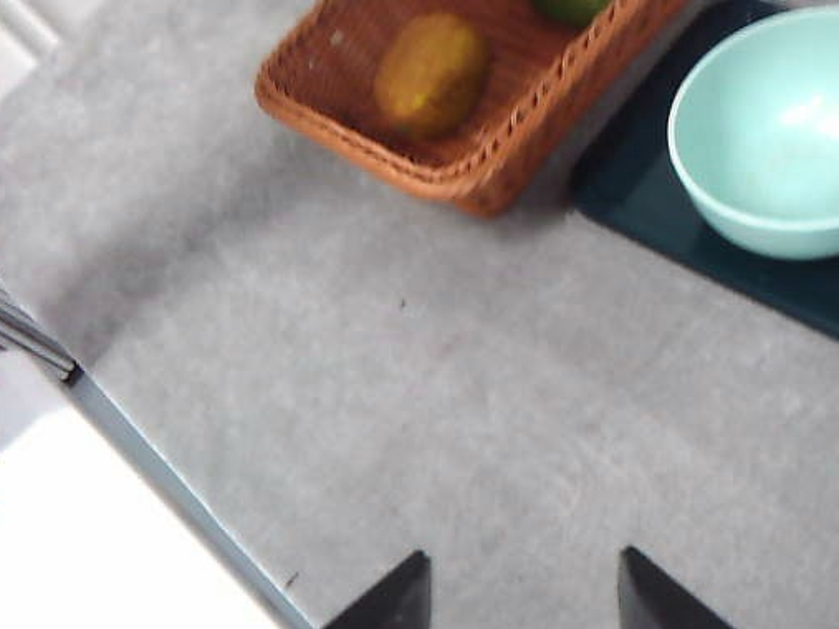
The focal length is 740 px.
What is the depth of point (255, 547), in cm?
38.1
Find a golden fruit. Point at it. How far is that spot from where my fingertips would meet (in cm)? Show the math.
Where the fingertips would meet: at (527, 574), depth ≈ 12.3 cm
Golden fruit: at (429, 73), depth ≈ 41.0 cm
Ahead = object depth - fingertip depth = 41.0 - 12.3 = 28.7 cm
Right of the fingertips ≈ -5.1 cm
Down from the fingertips ≈ -20.6 cm
Straight-line distance = √(ahead² + right² + down²) = √(28.7² + (-5.1)² + (-20.6)²) = 35.7 cm
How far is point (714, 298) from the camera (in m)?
0.36
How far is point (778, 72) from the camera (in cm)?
36.3
